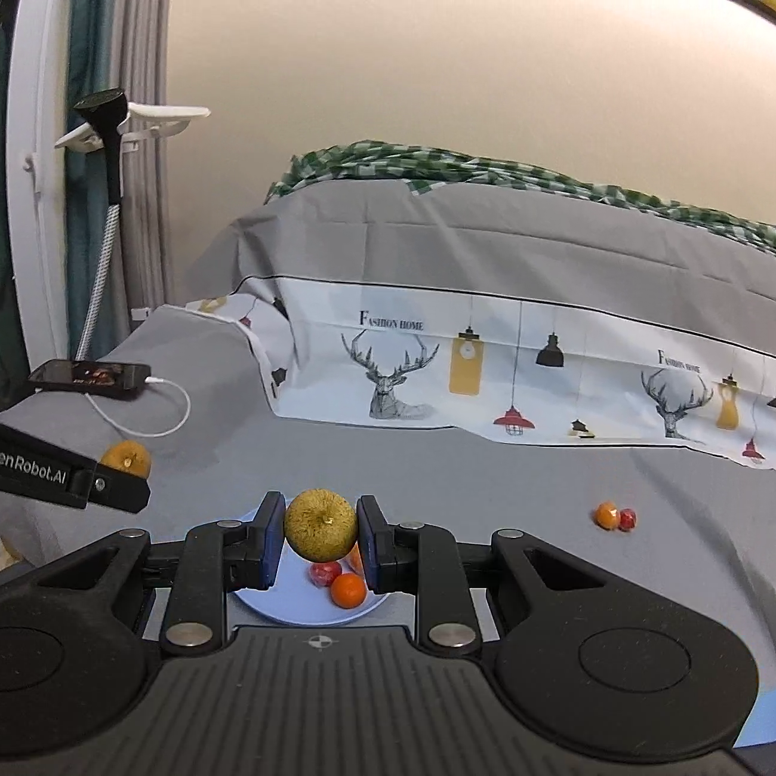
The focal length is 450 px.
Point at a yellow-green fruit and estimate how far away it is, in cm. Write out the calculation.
Pixel: (320, 529)
Endpoints: (320, 489), (320, 562)
Size in pixels = 562 - 489 = 73 px
Real size ~ 2.2 cm
Depth = focal length * real size / size in pixels = 450 * 2.2 / 73 = 13.6 cm
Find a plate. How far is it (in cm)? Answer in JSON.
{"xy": [294, 601], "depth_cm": 42.6}
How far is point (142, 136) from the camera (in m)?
0.773
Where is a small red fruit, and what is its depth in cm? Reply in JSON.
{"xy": [324, 575], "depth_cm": 43.9}
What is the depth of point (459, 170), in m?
0.800
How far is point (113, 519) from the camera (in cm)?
40.2
